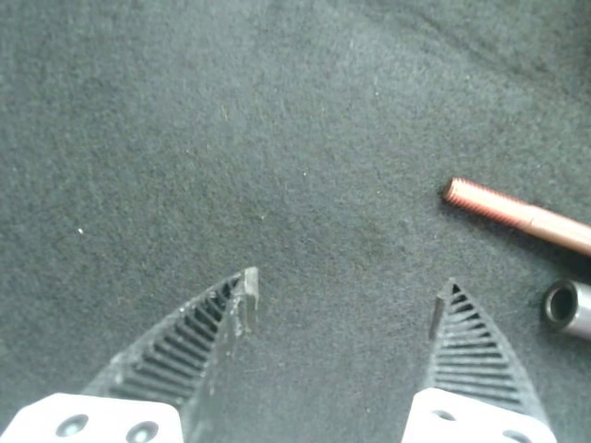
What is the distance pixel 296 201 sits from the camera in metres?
0.140

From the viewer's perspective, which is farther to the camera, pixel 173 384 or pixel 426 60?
pixel 426 60

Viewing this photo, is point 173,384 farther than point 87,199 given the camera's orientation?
No

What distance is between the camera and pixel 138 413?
0.236 feet

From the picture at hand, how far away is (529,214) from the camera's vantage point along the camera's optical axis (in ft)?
0.452

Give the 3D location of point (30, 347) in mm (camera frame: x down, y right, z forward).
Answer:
(40, -79, 129)

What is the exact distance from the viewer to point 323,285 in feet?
0.450

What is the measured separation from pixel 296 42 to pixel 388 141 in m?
0.047

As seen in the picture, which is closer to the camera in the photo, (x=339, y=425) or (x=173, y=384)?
(x=173, y=384)

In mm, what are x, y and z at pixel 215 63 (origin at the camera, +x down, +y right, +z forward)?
(-53, -25, 145)

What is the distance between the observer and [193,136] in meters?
0.141

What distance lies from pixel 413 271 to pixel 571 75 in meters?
0.094

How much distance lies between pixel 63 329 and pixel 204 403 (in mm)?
69

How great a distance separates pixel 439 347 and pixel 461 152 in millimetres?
78

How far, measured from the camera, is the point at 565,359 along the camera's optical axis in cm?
14.0

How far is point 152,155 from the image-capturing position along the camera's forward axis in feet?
0.456

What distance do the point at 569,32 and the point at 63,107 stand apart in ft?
0.600

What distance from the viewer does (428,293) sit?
139 mm

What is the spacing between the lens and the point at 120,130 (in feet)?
0.458

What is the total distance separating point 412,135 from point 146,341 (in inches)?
4.23

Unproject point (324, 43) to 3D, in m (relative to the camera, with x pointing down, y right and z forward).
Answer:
(-0.061, 0.013, 0.148)
